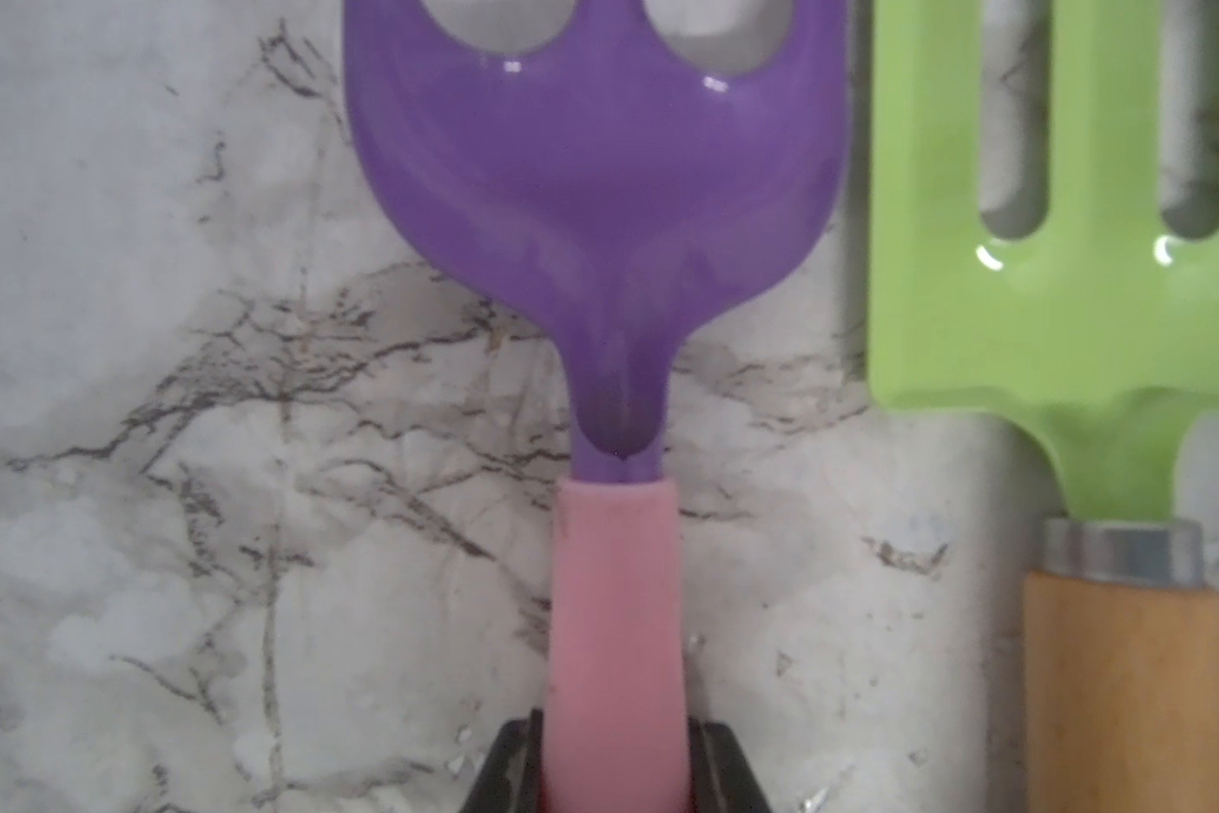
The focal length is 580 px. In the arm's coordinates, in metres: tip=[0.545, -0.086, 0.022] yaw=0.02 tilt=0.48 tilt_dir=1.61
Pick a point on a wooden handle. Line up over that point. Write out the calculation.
Wooden handle: at (1132, 736)
Spot straight below the gripper: (605, 746)
Gap right in the image ≈ 0.070 m
Gap up in the image ≈ 0.011 m
Image right, in the arm's axes = (cos(yaw), sin(yaw)) = (cos(0.02), sin(0.02)) = (1.000, 0.020)
Image up, in the arm's axes = (-sin(yaw), cos(yaw)) = (-0.020, 1.000)
Move = gap right · image right + gap up · image up = 0.070 · (1.000, 0.020) + 0.011 · (-0.020, 1.000) = (0.070, 0.012) m
Target = tip + move = (0.545, -0.086) + (0.070, 0.012) = (0.615, -0.074) m
Length of the move = √(0.070² + 0.012²) = 0.071 m
Already lined up (within 0.02 m)? 0.071 ≥ 0.02, so no
